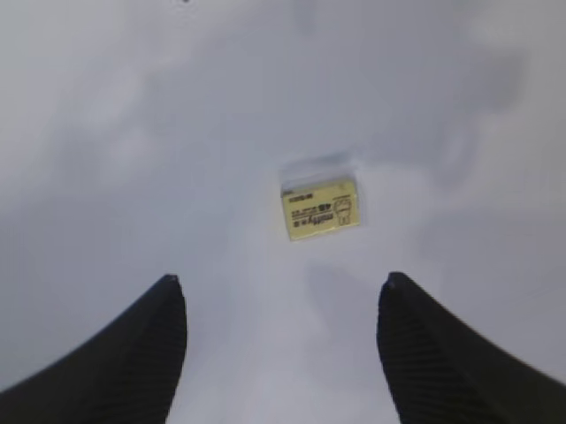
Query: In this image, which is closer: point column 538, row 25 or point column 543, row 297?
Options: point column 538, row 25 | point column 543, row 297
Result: point column 538, row 25
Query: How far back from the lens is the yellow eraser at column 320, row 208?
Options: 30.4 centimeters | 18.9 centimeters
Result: 18.9 centimeters
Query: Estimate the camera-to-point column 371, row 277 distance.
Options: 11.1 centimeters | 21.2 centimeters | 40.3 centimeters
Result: 21.2 centimeters
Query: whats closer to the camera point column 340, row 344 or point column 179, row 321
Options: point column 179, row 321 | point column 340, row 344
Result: point column 179, row 321
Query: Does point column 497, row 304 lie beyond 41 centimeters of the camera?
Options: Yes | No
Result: No
